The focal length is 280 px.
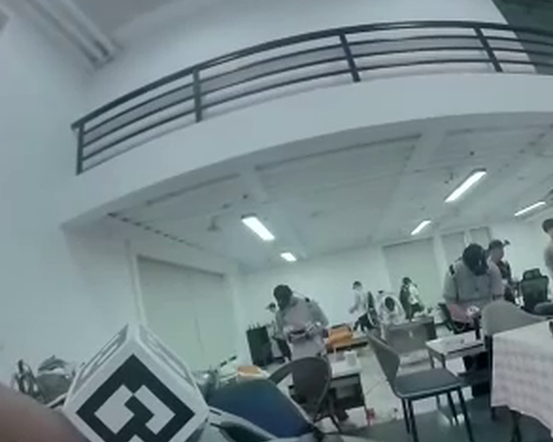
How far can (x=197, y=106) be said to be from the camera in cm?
311.1

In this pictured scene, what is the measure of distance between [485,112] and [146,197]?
11.591ft

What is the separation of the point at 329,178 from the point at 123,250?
3079 mm

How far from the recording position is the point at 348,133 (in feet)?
8.504

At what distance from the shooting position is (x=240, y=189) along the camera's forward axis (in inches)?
152.64

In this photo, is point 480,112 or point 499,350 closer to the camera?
point 499,350

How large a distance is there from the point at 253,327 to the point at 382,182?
4.626 meters

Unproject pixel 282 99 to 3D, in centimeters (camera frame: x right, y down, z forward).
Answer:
(3.6, -116.2, 273.6)

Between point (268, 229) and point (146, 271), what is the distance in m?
2.068

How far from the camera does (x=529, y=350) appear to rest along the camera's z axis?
2.969ft

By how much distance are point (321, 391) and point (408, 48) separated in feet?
11.762

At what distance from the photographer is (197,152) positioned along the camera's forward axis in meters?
2.790

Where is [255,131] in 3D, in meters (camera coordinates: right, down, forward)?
(-0.199, -0.834, 2.710)

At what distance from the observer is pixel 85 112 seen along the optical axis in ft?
12.291

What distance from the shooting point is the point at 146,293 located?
4187 millimetres

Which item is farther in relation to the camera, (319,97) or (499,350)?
(319,97)

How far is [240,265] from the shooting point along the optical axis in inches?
280.95

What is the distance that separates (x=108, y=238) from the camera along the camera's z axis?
3.738 meters

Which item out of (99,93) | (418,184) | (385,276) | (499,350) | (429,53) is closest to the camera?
(499,350)

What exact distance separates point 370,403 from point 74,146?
4.769 m

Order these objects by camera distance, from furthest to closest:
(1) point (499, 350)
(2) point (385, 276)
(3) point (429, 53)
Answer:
1. (2) point (385, 276)
2. (3) point (429, 53)
3. (1) point (499, 350)

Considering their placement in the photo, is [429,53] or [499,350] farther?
[429,53]

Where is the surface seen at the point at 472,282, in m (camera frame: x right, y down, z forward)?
(1.835, 0.506, 2.249)
